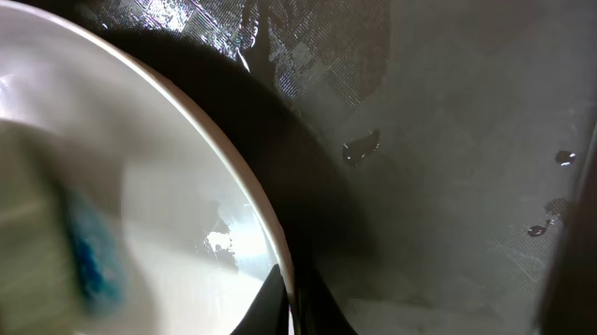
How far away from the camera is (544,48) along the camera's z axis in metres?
0.06

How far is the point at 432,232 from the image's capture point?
0.08m

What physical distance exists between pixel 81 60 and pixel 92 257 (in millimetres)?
84

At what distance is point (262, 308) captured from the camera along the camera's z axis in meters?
0.07

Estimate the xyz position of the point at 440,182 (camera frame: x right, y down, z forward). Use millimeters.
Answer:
(36, 4, 77)

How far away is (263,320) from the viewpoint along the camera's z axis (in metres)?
0.06

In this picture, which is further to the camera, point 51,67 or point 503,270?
point 51,67

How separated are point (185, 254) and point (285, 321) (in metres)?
0.06

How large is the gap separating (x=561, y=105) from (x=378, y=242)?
0.176ft

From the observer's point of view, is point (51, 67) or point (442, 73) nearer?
point (442, 73)

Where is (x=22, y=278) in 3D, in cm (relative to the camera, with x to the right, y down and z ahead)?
(-12.8, 5.1, 13.8)

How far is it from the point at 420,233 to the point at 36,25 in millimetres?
133

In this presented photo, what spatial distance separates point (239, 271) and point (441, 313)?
0.212ft

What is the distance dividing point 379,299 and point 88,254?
12.2 cm

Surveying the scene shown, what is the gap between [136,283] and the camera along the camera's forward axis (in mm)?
125

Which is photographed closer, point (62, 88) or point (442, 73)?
point (442, 73)

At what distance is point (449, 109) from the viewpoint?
2.82 inches

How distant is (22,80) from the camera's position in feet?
0.35

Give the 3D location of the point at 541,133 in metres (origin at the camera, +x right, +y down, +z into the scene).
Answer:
(0.054, -0.008, 0.068)

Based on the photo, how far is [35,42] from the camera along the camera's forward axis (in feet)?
0.32

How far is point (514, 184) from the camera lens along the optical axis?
7.3cm

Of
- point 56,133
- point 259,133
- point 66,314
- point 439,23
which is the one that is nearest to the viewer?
point 439,23

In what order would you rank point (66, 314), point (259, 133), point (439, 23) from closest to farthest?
point (439, 23) < point (259, 133) < point (66, 314)
